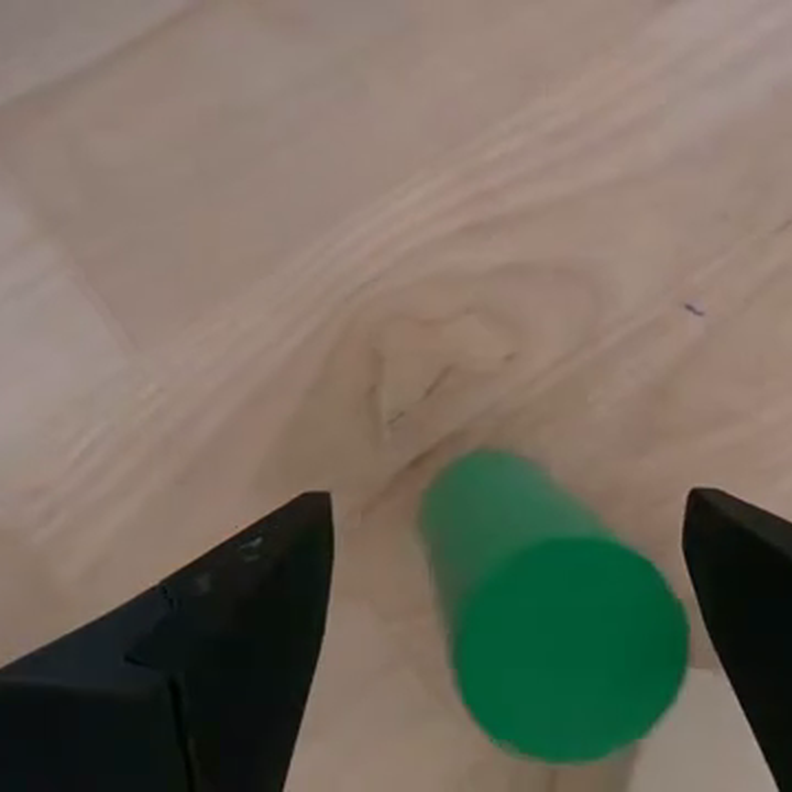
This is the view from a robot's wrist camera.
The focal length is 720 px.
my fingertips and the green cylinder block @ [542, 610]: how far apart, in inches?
0.8

